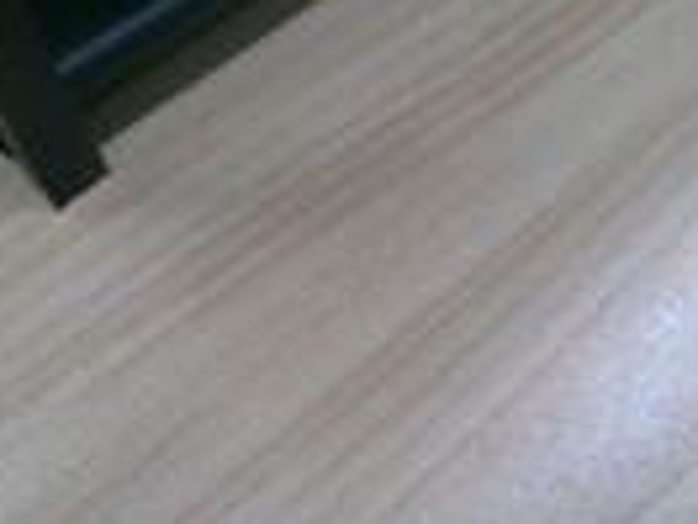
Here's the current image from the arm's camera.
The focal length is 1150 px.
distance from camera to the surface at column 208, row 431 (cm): 10.6
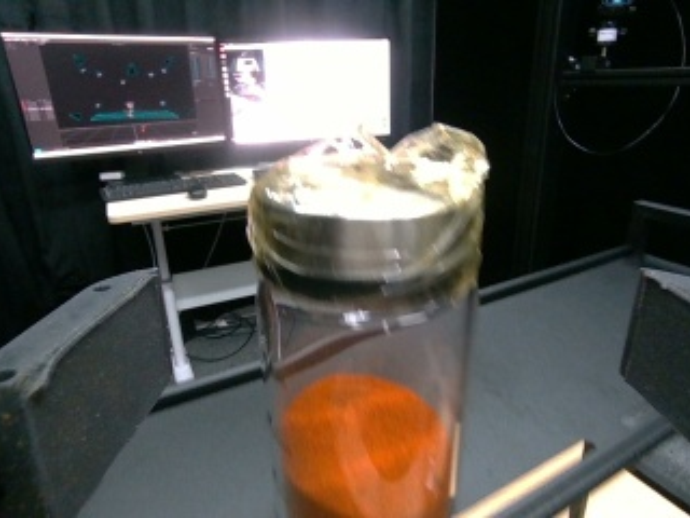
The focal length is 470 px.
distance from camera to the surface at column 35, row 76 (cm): 144.2
